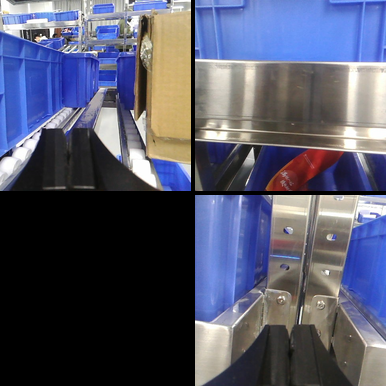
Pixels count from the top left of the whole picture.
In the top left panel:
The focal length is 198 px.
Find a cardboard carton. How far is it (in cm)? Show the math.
Position in the image: (172, 79)
Edges: (164, 14), (164, 159)
Span in pixels = 159 − 14 = 145 px
Actual span ≈ 19.0 cm
Depth = focal length × actual span ÷ span in pixels = 198 × 19.0 ÷ 145 = 25.9 cm
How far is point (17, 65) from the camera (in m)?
0.320
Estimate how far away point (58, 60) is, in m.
0.550
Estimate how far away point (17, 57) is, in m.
0.317
